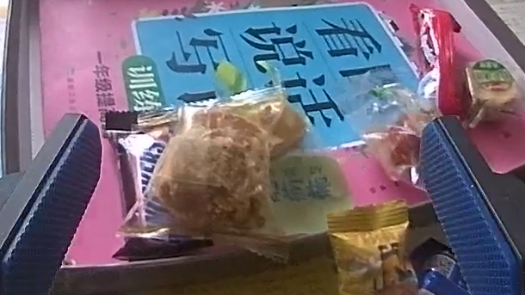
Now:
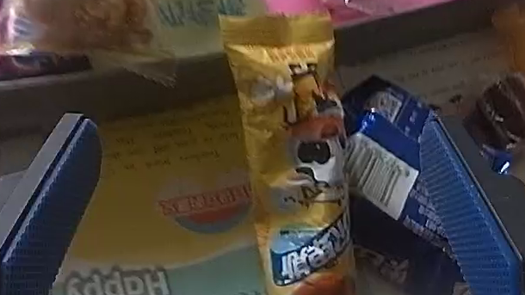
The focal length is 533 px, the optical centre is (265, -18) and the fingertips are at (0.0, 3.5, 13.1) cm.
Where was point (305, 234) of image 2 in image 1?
out of view
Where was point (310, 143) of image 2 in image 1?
out of view
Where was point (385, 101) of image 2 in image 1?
[442, 261]
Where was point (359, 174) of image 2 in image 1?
out of view
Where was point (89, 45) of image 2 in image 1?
[217, 231]
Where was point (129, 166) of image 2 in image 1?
out of view
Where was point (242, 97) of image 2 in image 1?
[340, 270]
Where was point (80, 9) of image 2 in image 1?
[212, 204]
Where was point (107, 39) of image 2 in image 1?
[232, 227]
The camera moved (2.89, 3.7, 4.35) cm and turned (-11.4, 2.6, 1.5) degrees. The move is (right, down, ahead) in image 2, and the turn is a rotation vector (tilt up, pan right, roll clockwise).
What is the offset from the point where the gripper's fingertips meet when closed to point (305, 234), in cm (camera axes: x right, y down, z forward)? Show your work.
Match in image 1: out of view, so can't triangulate
Estimated depth ~ 14.2 cm
Right of the camera ~ 1.1 cm
Down from the camera ~ 7.3 cm
Offset = (right, down, depth) - fingertips = (1.1, 7.3, 14.2) - (0.0, 3.5, 13.1) = (1.1, 3.8, 1.1) cm
If I closed now, would that point be between the fingertips? no
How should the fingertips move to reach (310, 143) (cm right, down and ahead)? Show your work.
Match in image 1: out of view, so can't triangulate
Estimated depth ~ 14.7 cm
Right of the camera ~ 1.3 cm
Down from the camera ~ 4.6 cm
Offset = (right, down, depth) - fingertips = (1.3, 4.6, 14.7) - (0.0, 3.5, 13.1) = (1.3, 1.1, 1.6) cm
If I closed now, would that point be between the fingertips? maybe
